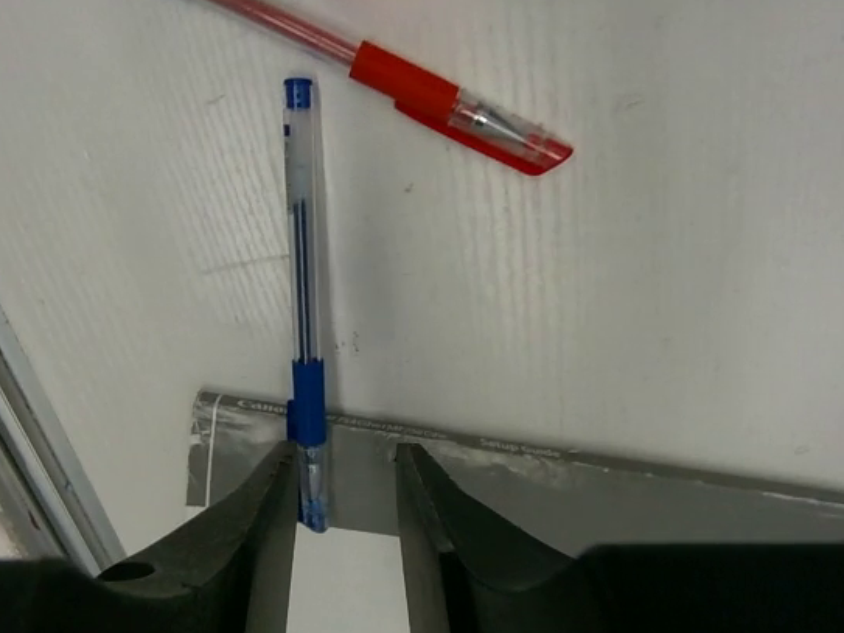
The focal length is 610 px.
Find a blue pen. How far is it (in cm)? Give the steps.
Location: (306, 409)
Edge pixels: (300, 78), (309, 527)
Apparent span = √((309 − 300)² + (527 − 78)²) = 449 px
True span ≈ 15.1 cm
Distance = focal length × true span / apparent span = 610 × 15.1 / 449 = 20.5 cm
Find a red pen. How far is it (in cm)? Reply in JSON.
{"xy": [425, 95], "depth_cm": 16.8}
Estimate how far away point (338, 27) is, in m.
0.166
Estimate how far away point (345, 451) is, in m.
0.221
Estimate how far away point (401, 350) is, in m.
0.209
